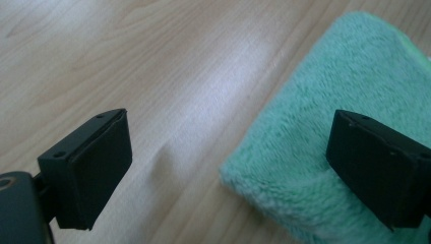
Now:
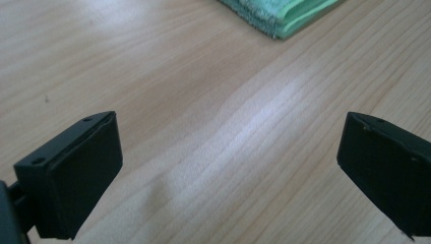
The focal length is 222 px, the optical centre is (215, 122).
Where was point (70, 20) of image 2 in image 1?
out of view
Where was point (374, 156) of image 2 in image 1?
on the gripper
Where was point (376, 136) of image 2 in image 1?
on the gripper
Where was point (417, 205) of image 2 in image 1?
on the gripper
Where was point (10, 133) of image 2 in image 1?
out of view
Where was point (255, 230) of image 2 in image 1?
out of view
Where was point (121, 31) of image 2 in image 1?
out of view
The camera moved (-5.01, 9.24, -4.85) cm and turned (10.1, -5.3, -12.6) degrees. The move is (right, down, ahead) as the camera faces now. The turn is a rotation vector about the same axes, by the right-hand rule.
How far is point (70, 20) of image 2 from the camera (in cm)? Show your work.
Match in image 1: out of view, so can't triangulate
Depth by eye ~ 18.9 cm
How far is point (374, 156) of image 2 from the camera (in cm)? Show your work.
Match in image 1: it moves with the camera, so can't triangulate
Depth by eye ~ 7.1 cm
